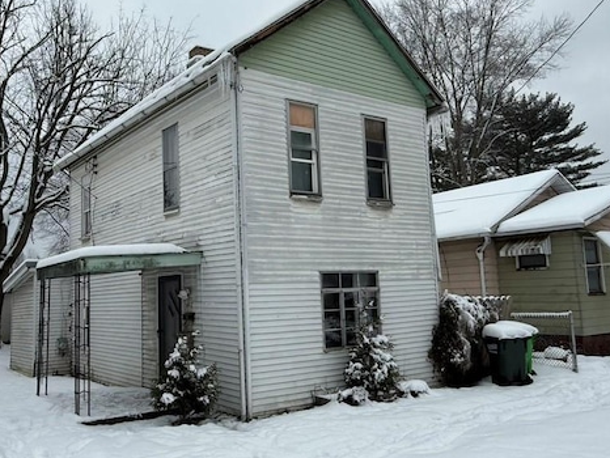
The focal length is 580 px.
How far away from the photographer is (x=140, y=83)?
23212 mm

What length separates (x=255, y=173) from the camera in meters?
9.78

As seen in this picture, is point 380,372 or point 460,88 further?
point 460,88

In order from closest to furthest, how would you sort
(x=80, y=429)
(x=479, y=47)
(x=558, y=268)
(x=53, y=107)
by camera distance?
(x=80, y=429), (x=558, y=268), (x=53, y=107), (x=479, y=47)

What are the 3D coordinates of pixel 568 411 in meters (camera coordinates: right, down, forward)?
(4.19, 2.91, 9.63)

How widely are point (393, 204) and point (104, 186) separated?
7280 mm

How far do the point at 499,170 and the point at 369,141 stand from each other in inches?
1037

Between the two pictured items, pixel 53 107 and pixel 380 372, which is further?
pixel 53 107

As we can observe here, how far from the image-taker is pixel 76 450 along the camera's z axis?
24.4 ft

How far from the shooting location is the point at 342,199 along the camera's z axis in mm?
11088

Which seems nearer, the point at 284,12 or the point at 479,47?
the point at 284,12

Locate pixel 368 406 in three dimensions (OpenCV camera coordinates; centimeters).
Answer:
(104, 292, 974)

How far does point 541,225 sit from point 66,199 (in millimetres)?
17721

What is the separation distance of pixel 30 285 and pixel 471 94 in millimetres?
25816

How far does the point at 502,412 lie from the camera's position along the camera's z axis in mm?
9544

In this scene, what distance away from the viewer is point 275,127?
1021 cm

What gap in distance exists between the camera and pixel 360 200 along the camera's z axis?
37.3ft

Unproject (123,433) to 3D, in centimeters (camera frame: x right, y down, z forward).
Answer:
(-261, 295, 829)

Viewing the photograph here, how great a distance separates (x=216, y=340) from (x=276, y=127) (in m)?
3.86

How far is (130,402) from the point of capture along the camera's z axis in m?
10.7

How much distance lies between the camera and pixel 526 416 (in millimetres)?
9271

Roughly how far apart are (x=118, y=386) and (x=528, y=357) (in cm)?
875

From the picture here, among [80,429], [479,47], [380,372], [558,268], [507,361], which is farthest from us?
[479,47]
